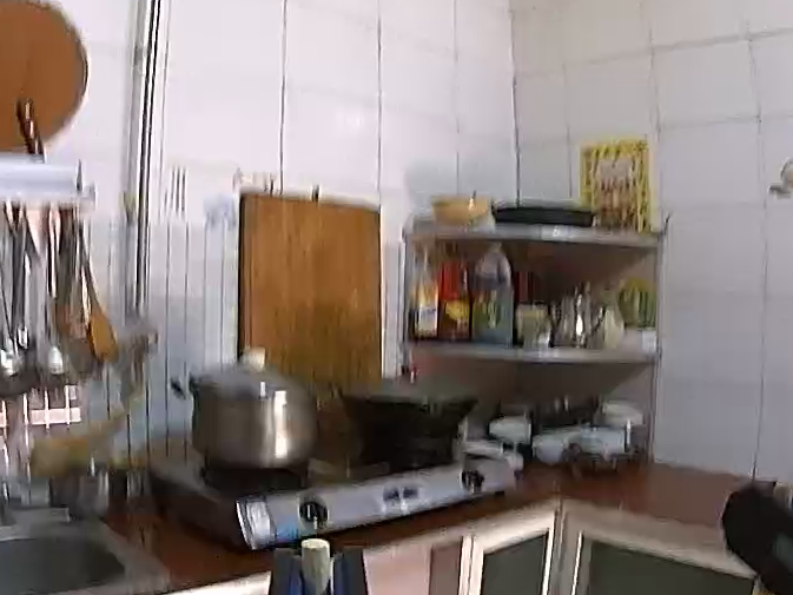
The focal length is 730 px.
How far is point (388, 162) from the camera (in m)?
1.990
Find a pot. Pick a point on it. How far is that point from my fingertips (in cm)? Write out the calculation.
Where the fingertips would meet: at (313, 583), depth: about 13.1 cm
Pot: at (253, 416), depth: about 131.7 cm
Forward = object depth - fingertip depth = 131.7 - 13.1 = 118.6 cm
Right of the fingertips: about -11.0 cm
Down from the fingertips: about 0.6 cm
Total distance = sqrt(forward^2 + right^2 + down^2) = sqrt(118.6^2 + (-11.0)^2 + 0.6^2) = 119.1 cm
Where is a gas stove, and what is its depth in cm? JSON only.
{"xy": [253, 517], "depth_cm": 119.7}
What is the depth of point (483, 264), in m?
2.012
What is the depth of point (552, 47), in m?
2.171
